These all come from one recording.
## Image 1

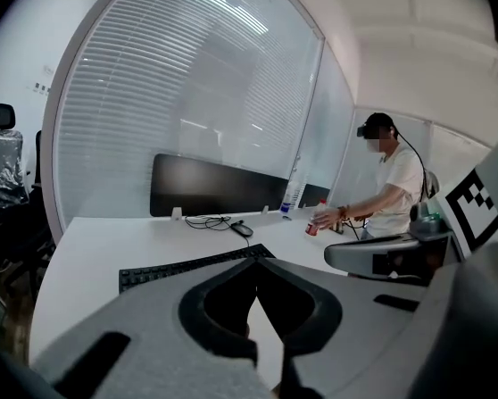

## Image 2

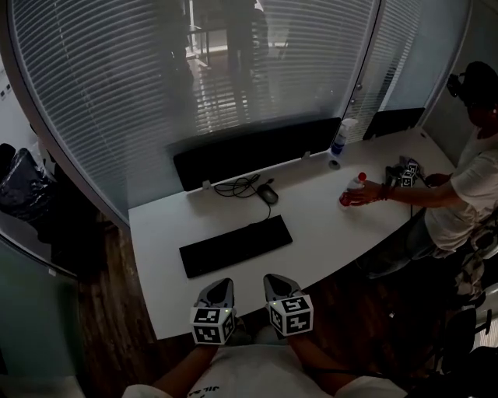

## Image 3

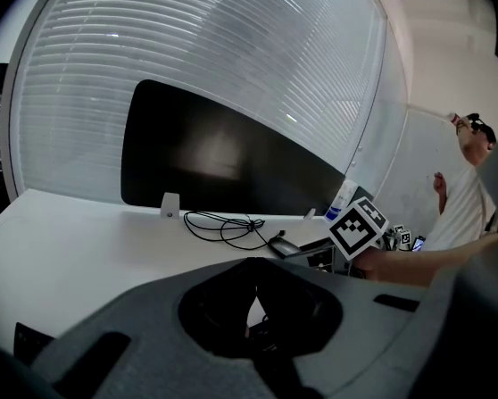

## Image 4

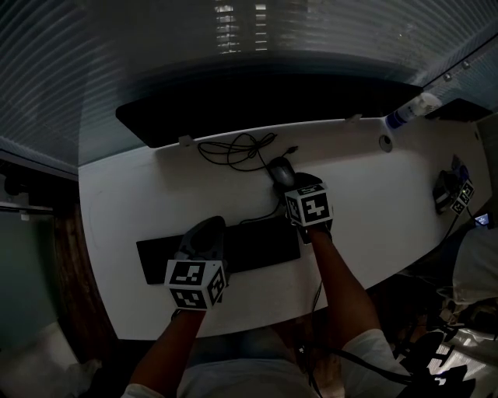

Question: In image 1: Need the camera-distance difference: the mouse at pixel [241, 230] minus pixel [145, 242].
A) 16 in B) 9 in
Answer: B

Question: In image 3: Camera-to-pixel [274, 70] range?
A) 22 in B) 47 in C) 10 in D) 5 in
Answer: C

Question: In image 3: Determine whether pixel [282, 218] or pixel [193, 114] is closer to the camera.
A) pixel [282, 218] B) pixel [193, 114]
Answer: B

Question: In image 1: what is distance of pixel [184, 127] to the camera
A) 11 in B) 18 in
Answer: B

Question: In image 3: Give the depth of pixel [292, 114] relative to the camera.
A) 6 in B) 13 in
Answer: B

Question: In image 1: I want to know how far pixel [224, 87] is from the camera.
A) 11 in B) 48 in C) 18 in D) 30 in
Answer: C

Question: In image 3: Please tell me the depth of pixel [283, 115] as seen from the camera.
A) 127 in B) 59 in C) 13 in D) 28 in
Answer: C

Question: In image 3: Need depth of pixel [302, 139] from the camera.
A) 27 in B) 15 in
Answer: B

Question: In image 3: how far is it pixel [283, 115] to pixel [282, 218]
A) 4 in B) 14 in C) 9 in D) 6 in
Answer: B

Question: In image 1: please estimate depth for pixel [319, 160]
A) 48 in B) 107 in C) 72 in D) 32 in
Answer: A

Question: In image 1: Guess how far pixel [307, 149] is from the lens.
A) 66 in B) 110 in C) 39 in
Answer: C

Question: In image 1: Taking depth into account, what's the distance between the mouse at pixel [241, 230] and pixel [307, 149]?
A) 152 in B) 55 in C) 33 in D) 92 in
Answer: C

